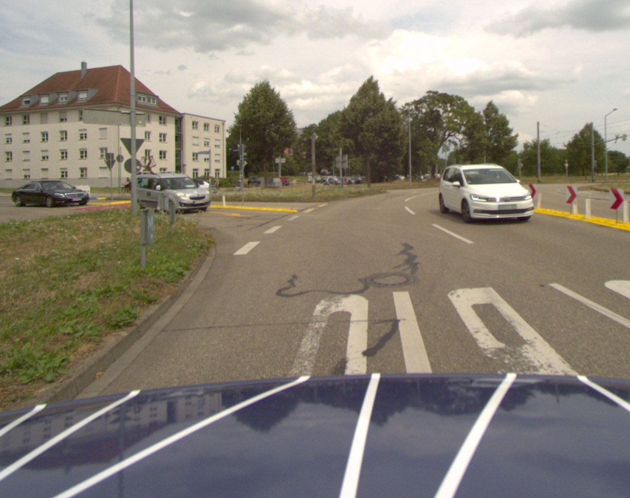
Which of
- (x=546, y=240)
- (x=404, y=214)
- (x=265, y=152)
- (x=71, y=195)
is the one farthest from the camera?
(x=265, y=152)

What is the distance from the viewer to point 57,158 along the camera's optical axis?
63.0 meters

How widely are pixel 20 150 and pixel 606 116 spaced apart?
8682 cm

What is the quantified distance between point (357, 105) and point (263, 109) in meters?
9.72

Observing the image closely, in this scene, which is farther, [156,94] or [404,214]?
[156,94]

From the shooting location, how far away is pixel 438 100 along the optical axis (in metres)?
56.2

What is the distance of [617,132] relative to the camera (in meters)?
44.6

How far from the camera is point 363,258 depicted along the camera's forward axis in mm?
7749

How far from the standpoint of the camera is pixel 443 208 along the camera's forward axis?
1361 cm

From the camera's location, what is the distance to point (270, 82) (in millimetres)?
42491

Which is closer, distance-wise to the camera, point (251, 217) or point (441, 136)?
point (251, 217)

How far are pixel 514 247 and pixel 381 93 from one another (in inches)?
1430

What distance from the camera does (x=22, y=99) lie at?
64367 mm

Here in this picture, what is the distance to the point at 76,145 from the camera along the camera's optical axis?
2405 inches

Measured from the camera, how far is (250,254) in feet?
29.4

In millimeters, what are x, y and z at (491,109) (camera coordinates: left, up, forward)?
(-23867, 18387, 48760)

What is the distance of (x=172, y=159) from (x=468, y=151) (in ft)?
151

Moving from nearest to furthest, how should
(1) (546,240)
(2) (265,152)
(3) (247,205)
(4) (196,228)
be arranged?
1. (1) (546,240)
2. (4) (196,228)
3. (3) (247,205)
4. (2) (265,152)

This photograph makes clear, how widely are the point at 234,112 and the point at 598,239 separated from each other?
137 ft

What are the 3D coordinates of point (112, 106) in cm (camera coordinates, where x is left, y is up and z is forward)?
(2723, 1971, 5725)

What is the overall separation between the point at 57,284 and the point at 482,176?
10.9 metres

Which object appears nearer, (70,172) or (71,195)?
(71,195)

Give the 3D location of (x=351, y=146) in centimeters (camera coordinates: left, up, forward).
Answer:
(-393, 1043, 4004)
